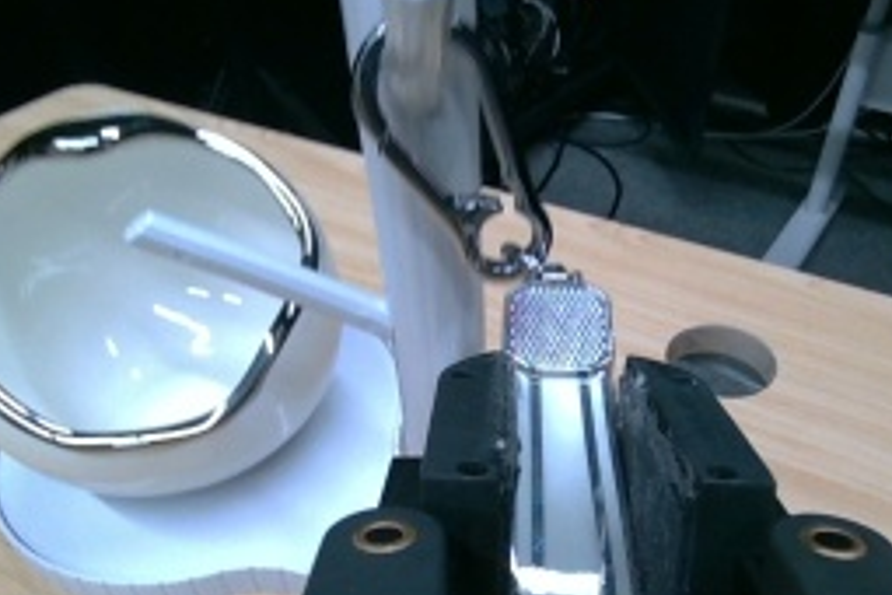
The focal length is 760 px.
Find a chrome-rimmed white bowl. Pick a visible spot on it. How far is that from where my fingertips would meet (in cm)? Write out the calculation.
Where the fingertips would meet: pixel (561, 453), depth ~ 11.2 cm
Chrome-rimmed white bowl: pixel (141, 372), depth ~ 30.1 cm
Forward = object depth - fingertip depth = 30.1 - 11.2 = 18.9 cm
Right of the fingertips ~ -15.2 cm
Down from the fingertips ~ -1.8 cm
Straight-line distance = sqrt(forward**2 + right**2 + down**2) = sqrt(18.9**2 + (-15.2)**2 + (-1.8)**2) = 24.3 cm
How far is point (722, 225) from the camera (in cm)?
155.9
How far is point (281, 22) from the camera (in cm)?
136.1
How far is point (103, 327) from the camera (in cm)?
29.4
